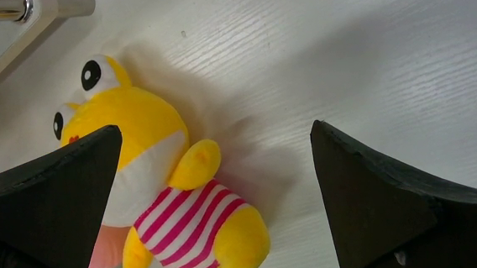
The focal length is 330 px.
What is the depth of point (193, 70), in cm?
27.1
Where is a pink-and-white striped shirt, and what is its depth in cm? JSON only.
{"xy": [179, 227], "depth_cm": 22.8}
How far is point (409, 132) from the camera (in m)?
0.222
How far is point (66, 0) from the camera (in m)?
0.258
